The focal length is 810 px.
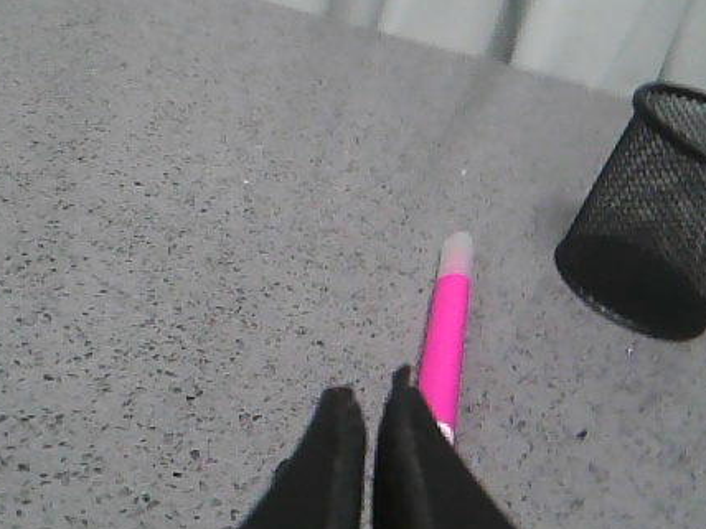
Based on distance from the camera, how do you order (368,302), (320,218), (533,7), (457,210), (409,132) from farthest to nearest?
(533,7) > (409,132) > (457,210) > (320,218) > (368,302)

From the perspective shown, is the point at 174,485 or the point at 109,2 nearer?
the point at 174,485

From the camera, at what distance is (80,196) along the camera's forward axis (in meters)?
0.344

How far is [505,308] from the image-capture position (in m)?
0.370

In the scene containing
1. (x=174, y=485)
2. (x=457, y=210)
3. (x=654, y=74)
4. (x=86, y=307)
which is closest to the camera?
(x=174, y=485)

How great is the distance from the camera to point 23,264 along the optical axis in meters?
0.303

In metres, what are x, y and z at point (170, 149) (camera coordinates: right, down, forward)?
(-0.088, -0.056, 0.394)

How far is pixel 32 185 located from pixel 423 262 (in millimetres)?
173

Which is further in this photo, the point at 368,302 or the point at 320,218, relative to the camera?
the point at 320,218

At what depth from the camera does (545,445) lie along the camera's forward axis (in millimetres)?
308

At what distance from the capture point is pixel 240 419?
0.905 feet

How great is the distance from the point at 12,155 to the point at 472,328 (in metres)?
0.211

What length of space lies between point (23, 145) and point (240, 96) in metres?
0.134

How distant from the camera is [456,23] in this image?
61.7cm

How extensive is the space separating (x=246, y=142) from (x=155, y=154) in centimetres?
5.2

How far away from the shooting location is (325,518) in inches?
3.15

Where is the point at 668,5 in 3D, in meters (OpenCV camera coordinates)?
(0.247, -0.202, 0.622)

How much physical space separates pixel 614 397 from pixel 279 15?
1.204ft

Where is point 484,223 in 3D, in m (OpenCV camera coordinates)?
(0.069, -0.022, 0.426)

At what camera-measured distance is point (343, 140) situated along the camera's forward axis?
1.487 feet

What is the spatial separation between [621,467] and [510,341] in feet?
0.222

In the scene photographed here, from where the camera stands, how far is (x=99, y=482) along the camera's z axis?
9.58 inches

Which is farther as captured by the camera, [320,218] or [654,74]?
[654,74]
